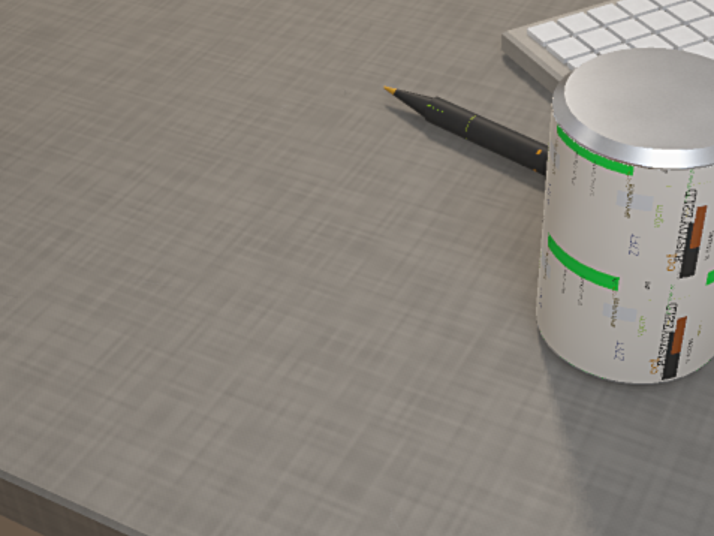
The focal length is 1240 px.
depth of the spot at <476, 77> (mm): 651
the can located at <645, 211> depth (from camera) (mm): 420
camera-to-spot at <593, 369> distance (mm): 475
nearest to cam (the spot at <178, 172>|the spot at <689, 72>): spot at <689, 72>
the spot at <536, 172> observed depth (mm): 585
